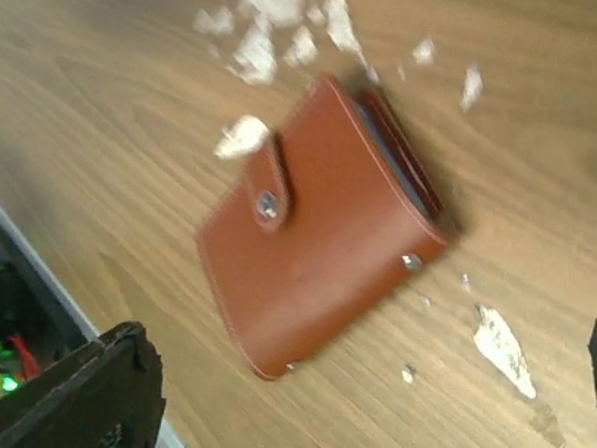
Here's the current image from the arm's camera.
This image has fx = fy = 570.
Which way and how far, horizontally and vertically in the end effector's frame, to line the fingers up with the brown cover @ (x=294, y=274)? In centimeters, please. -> 3.0 cm left; 6.3 cm down
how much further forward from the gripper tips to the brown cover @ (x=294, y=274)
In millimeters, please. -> approximately 102 mm
